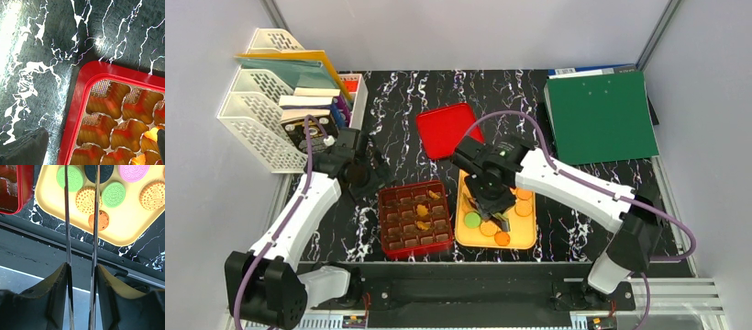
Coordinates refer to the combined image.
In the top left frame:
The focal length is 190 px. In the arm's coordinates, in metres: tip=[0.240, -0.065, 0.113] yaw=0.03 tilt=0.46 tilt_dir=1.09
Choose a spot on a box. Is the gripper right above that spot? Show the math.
Box: pixel (73, 135)
Spot straight below the gripper: (85, 86)
Offset right in the picture ~ -0.021 m
Offset up in the picture ~ -0.040 m
Picture right, in the arm's axes = (cos(yaw), sin(yaw)) = (cos(0.03), sin(0.03)) = (1.000, 0.030)
Picture up, in the arm's axes = (-sin(yaw), cos(yaw)) = (-0.030, 1.000)
Move = offset right * picture right + offset up * picture up = -0.021 * (1.000, 0.030) + (-0.040) * (-0.030, 1.000) = (-0.020, -0.041) m
New position = tip + move = (0.240, -0.065) + (-0.020, -0.041) = (0.220, -0.106) m
Length of the move = sqrt((-0.020)**2 + (-0.041)**2) = 0.046 m
Lined up (within 0.02 m)? 0.046 >= 0.02, so no
